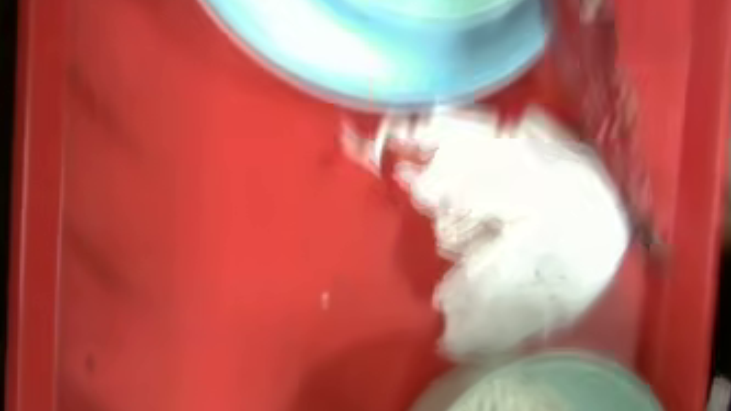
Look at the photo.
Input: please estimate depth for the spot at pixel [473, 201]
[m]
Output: 0.292 m
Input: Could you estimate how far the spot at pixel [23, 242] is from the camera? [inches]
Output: 9.3 in
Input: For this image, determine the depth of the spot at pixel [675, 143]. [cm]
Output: 34.7 cm
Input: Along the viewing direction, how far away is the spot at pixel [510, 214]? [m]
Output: 0.292 m
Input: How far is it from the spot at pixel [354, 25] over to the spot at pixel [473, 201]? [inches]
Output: 3.3 in
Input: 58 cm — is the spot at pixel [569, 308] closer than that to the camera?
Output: Yes
